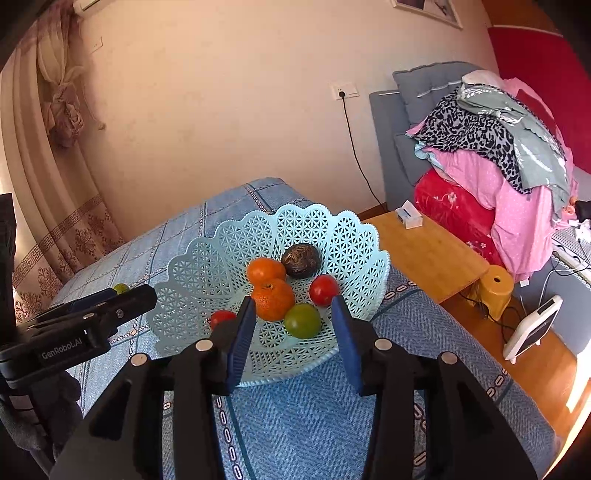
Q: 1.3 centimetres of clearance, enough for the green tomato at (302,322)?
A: no
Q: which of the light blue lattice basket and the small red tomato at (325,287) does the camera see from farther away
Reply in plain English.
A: Of the light blue lattice basket and the small red tomato at (325,287), the more remote from the camera is the light blue lattice basket.
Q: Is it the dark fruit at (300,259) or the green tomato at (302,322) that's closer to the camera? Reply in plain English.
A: Of the two, the dark fruit at (300,259) and the green tomato at (302,322), the one nearest the camera is the green tomato.
